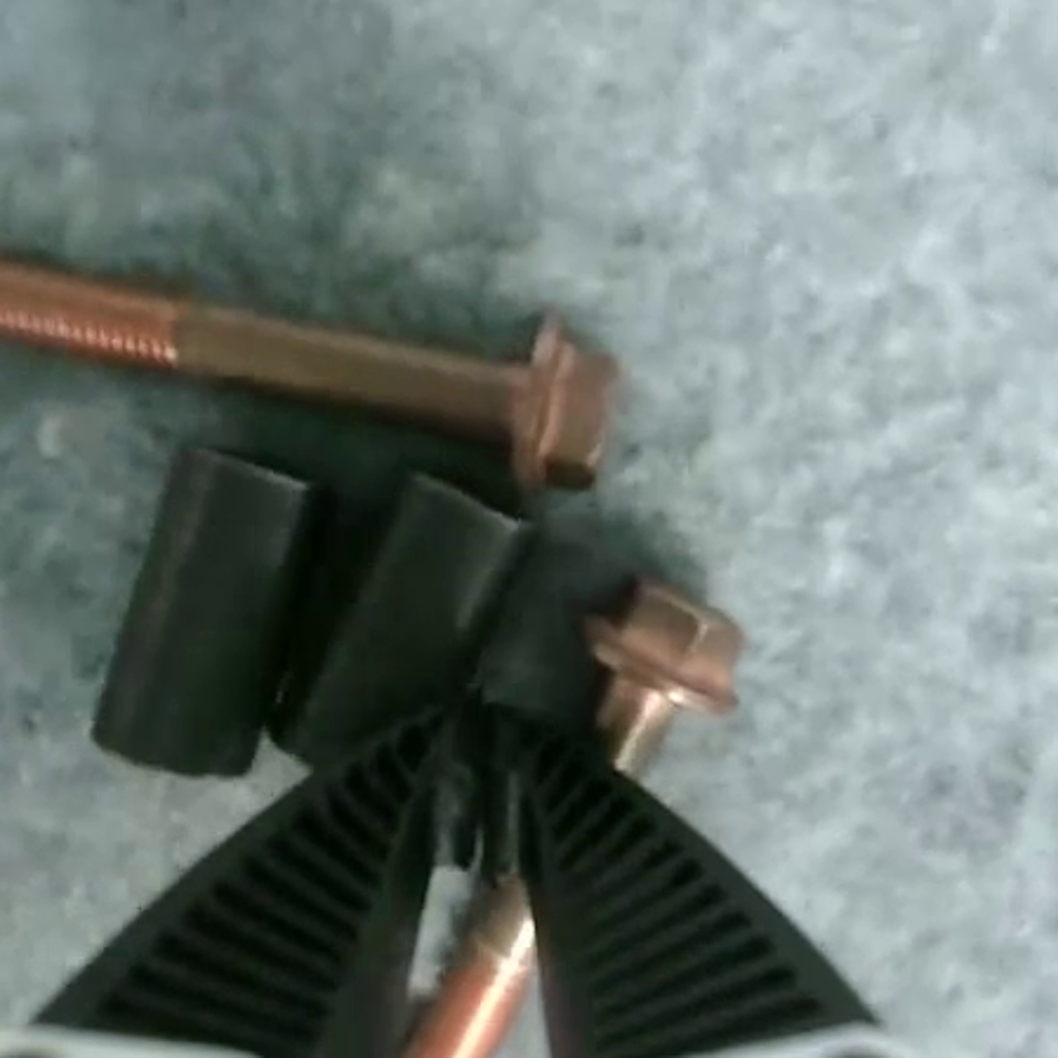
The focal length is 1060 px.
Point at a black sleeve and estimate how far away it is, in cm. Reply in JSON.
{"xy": [404, 616], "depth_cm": 11.5}
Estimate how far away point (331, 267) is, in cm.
12.0
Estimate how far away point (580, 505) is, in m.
0.123
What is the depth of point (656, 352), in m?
0.122
